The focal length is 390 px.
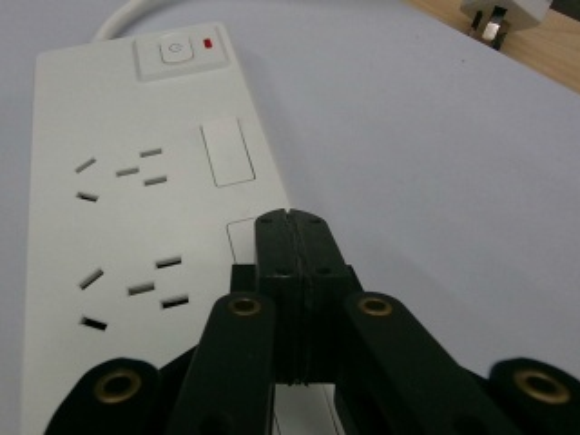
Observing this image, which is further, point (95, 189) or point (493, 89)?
point (493, 89)

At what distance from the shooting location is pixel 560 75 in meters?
0.238

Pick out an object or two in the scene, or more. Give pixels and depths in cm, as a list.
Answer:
- red light (209, 44): 16.5 cm
- power strip (133, 225): 12.0 cm

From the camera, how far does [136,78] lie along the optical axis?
155 millimetres

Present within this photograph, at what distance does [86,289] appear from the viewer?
10.9 centimetres

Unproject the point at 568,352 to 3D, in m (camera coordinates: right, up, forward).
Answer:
(0.089, -0.044, 0.135)

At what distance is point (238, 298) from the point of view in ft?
0.245

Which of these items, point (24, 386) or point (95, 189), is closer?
point (24, 386)

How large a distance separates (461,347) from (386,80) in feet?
0.419

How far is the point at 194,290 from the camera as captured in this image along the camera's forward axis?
0.111 metres

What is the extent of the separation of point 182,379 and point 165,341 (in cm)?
4.1

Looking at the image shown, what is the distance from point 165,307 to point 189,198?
0.037 metres

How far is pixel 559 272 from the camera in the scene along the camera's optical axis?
0.150 metres

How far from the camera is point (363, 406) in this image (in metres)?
0.068

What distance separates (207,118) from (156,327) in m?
0.079

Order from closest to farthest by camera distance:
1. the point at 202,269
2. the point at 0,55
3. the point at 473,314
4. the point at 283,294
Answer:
the point at 283,294 → the point at 202,269 → the point at 473,314 → the point at 0,55

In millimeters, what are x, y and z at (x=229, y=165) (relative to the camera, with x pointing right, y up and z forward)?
(-21, 18, 134)

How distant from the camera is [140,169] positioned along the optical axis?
0.132m
